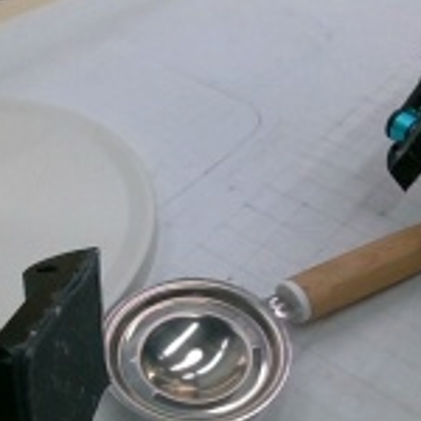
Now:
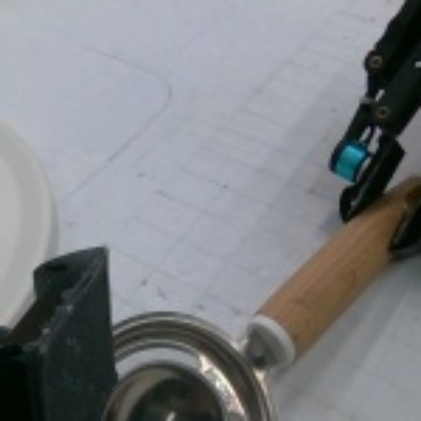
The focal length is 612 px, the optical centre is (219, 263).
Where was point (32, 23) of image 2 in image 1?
[141, 53]
